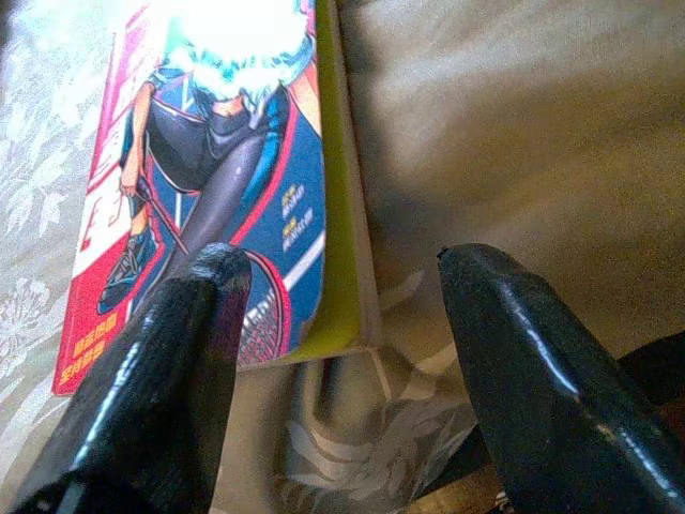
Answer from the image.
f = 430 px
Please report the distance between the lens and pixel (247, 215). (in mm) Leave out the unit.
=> 140
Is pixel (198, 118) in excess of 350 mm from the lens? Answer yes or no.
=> No
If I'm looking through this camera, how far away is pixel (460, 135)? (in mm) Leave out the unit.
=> 117
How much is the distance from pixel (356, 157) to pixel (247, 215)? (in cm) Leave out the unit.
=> 4.0
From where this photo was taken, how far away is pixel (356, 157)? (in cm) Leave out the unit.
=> 13.0
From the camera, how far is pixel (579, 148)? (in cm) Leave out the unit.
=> 10.8
